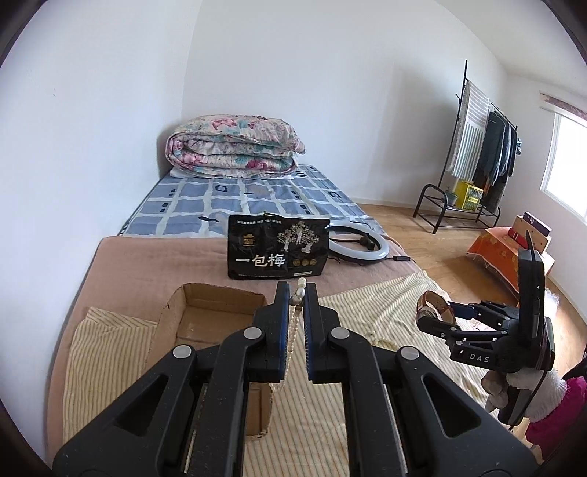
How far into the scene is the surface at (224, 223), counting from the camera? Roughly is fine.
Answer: 72 cm.
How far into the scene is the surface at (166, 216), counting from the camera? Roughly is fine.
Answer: 71 cm.
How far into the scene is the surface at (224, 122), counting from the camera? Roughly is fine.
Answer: 101 cm.
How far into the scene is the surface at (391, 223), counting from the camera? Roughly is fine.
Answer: 178 cm.
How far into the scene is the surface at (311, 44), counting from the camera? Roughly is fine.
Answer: 123 cm.
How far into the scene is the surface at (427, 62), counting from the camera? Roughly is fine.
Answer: 141 cm.
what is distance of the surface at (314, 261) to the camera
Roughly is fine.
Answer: 53 cm.
